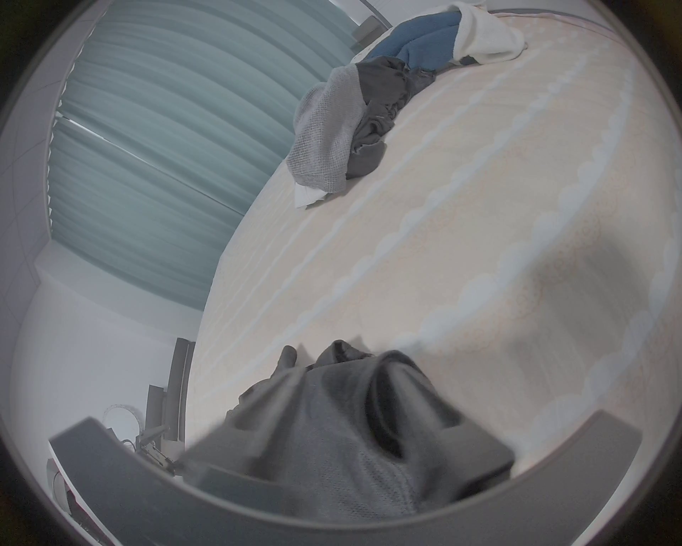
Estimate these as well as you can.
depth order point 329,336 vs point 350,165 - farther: point 350,165
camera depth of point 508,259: 3.2 inches
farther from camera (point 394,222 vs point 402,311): point 394,222
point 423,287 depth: 4.5 inches
